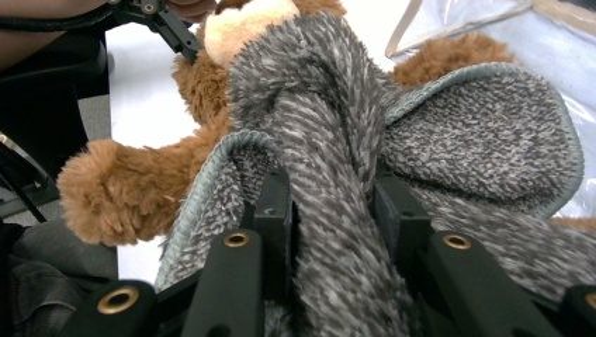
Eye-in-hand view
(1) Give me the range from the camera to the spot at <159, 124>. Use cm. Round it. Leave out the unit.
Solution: 30
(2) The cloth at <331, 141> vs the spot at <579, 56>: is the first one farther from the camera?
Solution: nope
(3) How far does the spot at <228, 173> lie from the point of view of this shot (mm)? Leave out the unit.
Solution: 102
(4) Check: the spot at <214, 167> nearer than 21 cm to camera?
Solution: yep
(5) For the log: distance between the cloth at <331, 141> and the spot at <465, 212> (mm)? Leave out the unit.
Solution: 45
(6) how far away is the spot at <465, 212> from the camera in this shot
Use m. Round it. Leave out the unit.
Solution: 0.09
